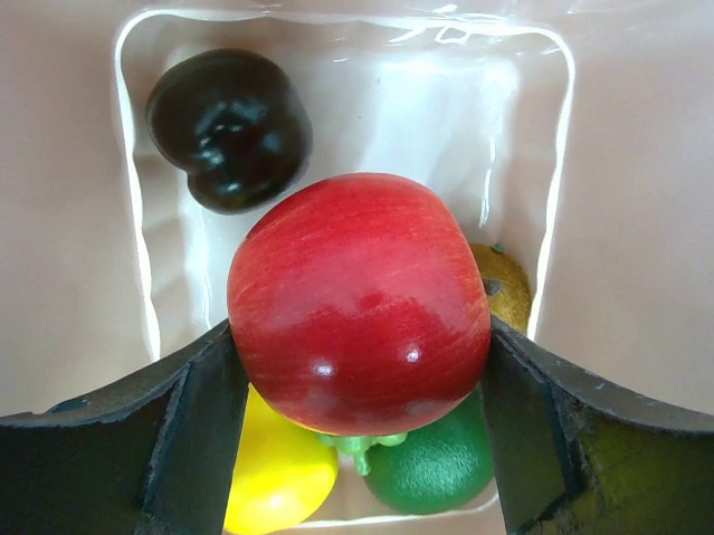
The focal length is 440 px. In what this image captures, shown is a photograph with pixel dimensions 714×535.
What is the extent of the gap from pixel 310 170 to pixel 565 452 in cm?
17.8

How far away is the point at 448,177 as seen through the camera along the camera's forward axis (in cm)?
23.1

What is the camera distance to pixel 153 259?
221 mm

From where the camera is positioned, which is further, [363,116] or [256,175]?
[363,116]

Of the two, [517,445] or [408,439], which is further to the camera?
[408,439]

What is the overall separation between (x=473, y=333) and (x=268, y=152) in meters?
0.11

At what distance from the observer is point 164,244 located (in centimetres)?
22.4

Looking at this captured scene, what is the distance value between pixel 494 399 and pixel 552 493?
38 millimetres

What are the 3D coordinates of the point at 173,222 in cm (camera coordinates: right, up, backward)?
(-9.3, 2.3, -22.3)

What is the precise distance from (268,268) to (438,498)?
0.17m

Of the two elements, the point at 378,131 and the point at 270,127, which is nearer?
the point at 270,127

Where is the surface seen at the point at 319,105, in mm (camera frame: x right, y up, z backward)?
(-19, 79, -213)

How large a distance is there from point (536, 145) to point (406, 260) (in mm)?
146

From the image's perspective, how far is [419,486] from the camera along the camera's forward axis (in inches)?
8.60

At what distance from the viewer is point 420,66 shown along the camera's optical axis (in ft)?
0.69

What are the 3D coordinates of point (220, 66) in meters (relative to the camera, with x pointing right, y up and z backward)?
(-0.049, 0.073, -0.158)

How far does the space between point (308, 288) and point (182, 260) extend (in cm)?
14.9

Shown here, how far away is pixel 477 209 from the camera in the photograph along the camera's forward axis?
0.785 ft

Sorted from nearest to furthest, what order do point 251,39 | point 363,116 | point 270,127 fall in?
point 270,127, point 251,39, point 363,116

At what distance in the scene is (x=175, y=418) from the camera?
0.09m

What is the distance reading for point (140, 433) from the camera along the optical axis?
0.241 feet

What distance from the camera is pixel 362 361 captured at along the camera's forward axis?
10.1 cm

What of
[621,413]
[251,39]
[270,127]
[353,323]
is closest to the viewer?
[621,413]
